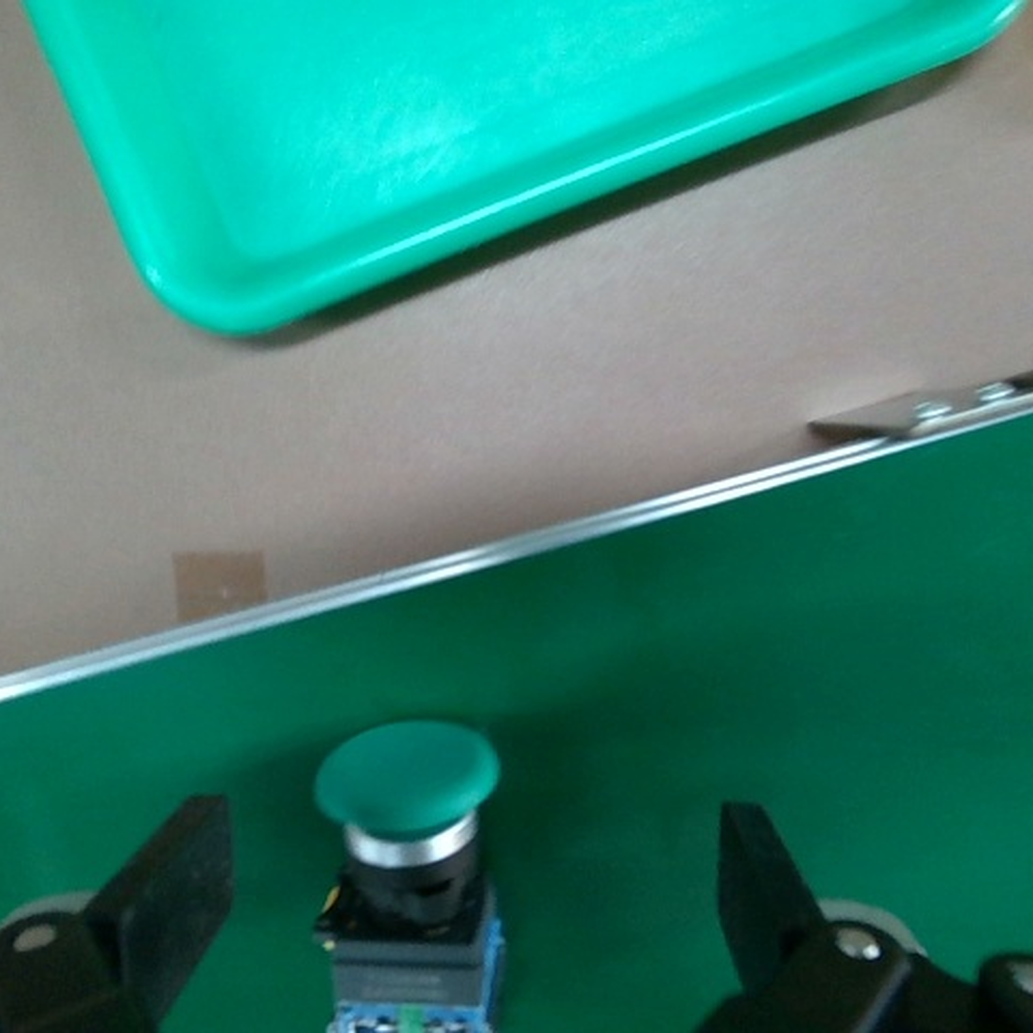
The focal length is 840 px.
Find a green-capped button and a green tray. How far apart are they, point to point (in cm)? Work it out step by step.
Green-capped button: at (405, 780), depth ≈ 18.3 cm
Green tray: at (295, 151), depth ≈ 24.3 cm
Gap across the image ≈ 17.0 cm
Depth gap = 24.3 - 18.3 = 6.0 cm
Total distance = √(gap across the image² + depth gap²) = √(17.0² + 6.0²) = 18.0 cm
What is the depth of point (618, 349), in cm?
24.9
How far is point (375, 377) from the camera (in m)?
0.253
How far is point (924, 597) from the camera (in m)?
0.187
